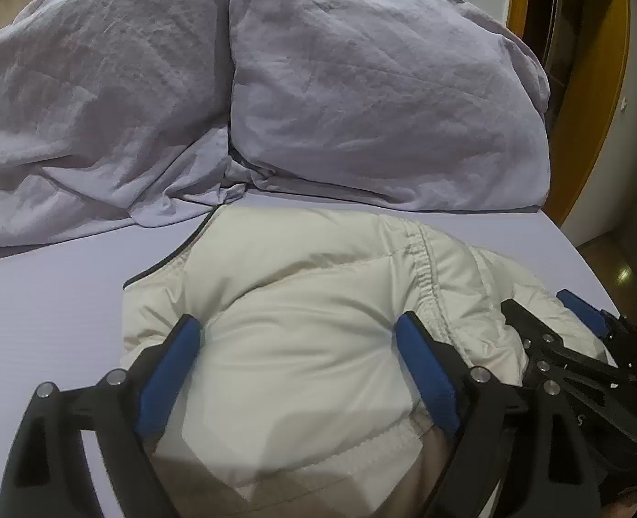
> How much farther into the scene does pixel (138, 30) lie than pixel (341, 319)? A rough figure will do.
6cm
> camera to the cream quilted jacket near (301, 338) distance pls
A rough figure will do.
10cm
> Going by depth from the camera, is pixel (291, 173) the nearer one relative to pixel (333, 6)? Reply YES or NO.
NO
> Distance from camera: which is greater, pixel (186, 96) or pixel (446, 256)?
pixel (186, 96)
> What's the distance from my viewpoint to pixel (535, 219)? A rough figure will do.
39cm
